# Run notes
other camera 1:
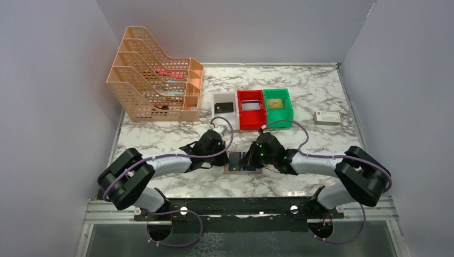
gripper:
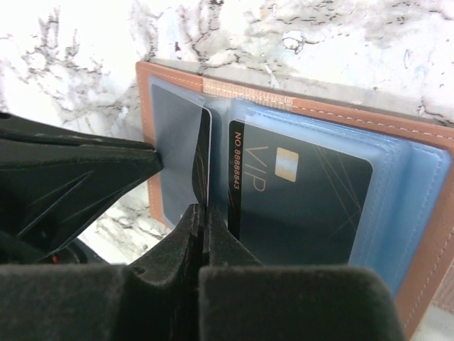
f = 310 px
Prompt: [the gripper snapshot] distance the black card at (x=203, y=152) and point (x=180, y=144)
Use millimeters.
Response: 22 millimeters.

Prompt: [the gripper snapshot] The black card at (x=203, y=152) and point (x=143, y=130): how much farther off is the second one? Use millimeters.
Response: 42 millimeters.

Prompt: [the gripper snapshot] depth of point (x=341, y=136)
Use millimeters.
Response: 103 millimeters.

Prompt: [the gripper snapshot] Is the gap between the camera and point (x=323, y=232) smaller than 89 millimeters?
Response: Nope.

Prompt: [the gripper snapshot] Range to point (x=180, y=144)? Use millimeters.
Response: 159 millimeters.

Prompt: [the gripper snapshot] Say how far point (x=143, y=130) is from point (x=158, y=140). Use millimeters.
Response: 18 millimeters.

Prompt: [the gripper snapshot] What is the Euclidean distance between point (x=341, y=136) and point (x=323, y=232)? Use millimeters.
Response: 38 millimeters.

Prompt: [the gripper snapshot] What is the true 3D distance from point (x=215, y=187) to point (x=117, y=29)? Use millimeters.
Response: 107 millimeters.

